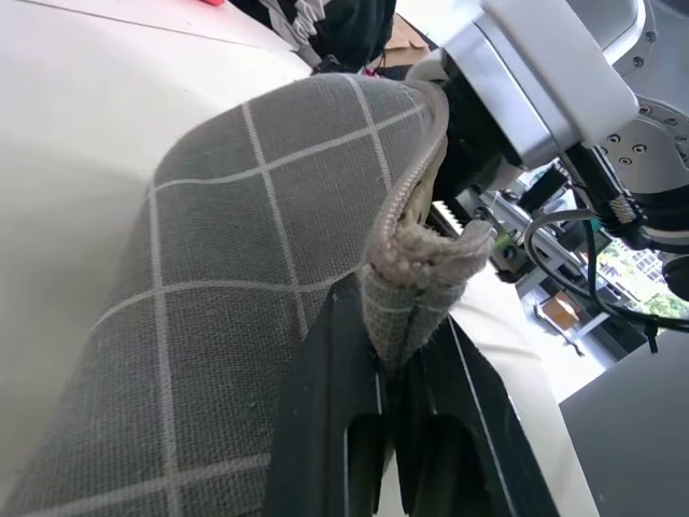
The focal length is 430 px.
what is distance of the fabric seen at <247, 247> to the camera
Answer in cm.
10.7 cm.
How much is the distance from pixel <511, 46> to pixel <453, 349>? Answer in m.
0.073 m.
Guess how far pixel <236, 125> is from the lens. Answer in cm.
13.0 cm.
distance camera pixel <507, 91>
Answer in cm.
9.9 cm.
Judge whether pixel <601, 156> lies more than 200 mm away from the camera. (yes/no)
No.
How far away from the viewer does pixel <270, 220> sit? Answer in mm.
113 mm.
